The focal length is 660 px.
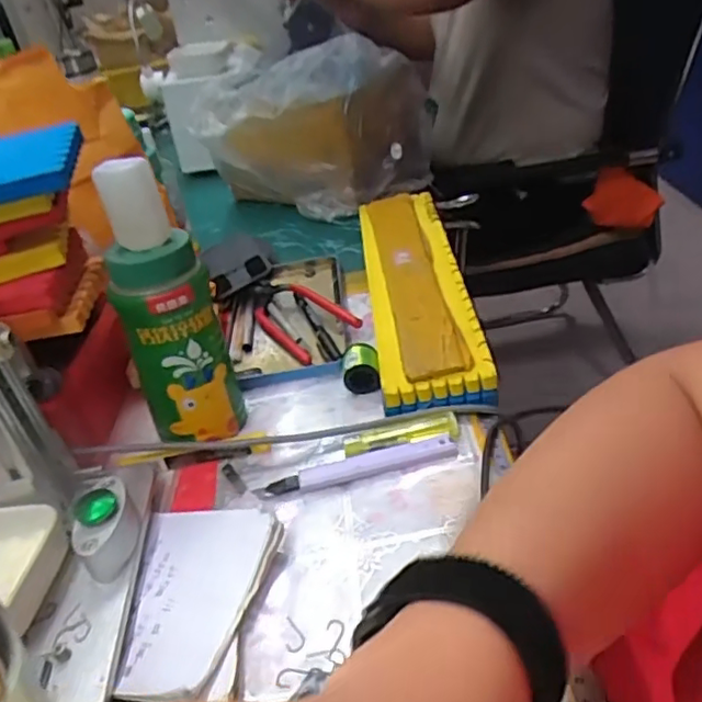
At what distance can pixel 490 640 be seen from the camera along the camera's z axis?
0.18 metres

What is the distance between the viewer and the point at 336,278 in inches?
25.07

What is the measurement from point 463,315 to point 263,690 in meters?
0.30

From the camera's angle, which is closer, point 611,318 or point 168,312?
point 168,312

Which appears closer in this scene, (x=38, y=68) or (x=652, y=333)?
(x=38, y=68)

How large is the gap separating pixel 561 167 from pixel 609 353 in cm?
63.6

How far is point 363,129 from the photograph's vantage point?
715 mm

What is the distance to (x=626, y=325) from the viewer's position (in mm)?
1531

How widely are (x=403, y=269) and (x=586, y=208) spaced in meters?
0.63

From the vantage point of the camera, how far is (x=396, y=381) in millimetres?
467

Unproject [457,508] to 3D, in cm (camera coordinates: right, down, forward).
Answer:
(6.4, 9.4, 39.5)

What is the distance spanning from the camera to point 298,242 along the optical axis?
2.388 ft

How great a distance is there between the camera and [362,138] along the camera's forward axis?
717 millimetres

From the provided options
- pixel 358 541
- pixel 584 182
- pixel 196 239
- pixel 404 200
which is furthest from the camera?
pixel 584 182

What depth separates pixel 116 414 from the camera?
50.3cm

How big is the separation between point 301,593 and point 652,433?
8.03 inches

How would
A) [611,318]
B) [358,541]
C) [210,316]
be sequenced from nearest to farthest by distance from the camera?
[358,541] < [210,316] < [611,318]

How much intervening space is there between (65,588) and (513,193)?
2.823 feet

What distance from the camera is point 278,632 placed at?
1.139 feet

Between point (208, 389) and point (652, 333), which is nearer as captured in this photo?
point (208, 389)

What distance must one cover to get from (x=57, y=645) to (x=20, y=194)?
0.24m

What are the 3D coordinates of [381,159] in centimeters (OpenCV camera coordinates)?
(3.4, -21.4, 74.1)

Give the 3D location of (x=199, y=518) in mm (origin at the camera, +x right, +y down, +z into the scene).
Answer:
(-94, 104, 410)
